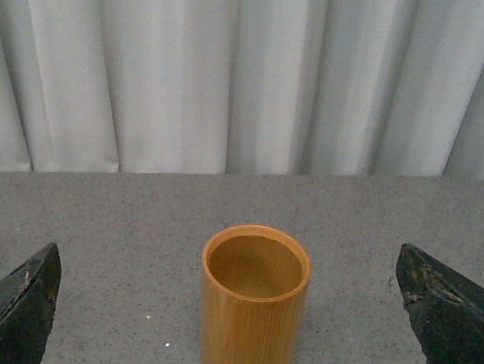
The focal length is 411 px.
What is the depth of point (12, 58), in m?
0.590
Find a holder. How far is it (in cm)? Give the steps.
Position in the image: (255, 310)
Edges: (203, 313), (303, 313)
Span in pixels = 303 − 203 = 100 px
True span ≈ 7.7 cm
Distance from the camera = focal length × true span / span in pixels = 411 × 7.7 / 100 = 31.6 cm
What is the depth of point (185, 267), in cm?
48.2
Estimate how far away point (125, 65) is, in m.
0.594
